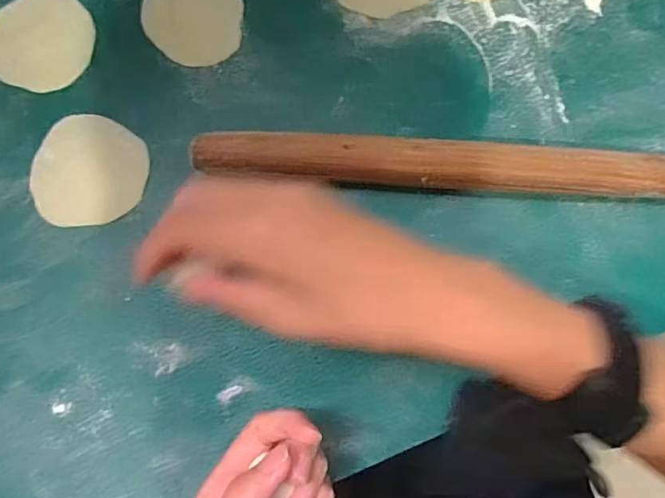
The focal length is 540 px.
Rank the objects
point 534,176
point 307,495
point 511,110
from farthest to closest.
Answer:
point 511,110
point 534,176
point 307,495

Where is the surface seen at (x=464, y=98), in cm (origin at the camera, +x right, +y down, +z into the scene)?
(8.0, -9.1, 32.4)

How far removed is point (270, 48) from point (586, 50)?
0.627 ft

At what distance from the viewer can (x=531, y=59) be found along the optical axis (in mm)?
323

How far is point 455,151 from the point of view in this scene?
0.960 ft

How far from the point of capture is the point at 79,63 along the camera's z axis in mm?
323

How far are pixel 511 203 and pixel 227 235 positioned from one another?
0.553 feet

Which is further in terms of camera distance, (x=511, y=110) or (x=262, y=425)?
(x=511, y=110)

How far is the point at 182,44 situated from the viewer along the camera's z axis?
322mm

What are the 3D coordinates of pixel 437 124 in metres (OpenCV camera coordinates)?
(0.063, -0.075, 0.324)

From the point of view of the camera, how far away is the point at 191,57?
1.055 feet

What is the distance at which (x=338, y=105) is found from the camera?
32.0cm

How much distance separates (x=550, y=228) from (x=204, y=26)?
238 mm

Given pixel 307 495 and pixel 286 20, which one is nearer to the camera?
pixel 307 495

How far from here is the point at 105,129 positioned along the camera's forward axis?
31.7cm

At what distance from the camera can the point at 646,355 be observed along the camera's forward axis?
0.231 metres

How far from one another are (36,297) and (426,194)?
0.769 ft

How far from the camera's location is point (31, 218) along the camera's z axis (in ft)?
1.041

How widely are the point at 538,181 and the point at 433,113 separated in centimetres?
7.5

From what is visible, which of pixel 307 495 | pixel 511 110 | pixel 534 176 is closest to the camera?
pixel 307 495

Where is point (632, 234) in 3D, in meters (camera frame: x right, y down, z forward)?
(0.174, -0.009, 0.315)

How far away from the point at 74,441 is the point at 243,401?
0.098 metres
